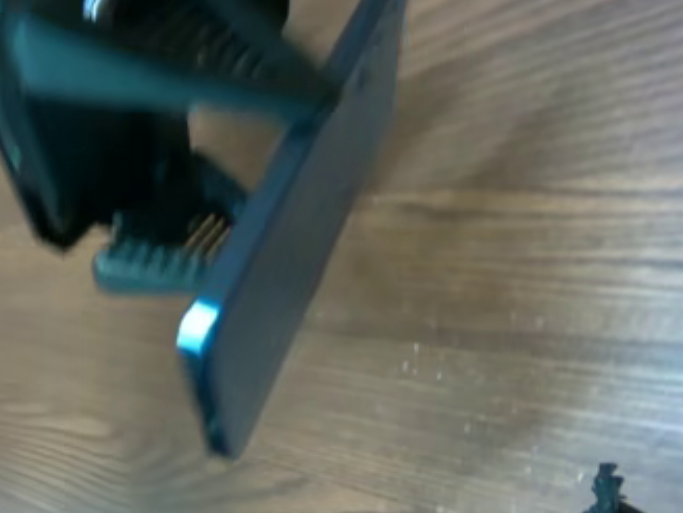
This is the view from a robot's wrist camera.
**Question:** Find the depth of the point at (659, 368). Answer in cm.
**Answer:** 29.3 cm

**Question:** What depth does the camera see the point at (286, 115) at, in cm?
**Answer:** 17.2 cm

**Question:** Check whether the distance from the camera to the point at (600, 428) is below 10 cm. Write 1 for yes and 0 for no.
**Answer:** 0

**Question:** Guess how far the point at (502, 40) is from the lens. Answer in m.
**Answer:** 0.372 m

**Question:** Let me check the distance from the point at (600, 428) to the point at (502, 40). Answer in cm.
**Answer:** 20.1 cm

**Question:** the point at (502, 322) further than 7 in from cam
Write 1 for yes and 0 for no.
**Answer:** 1

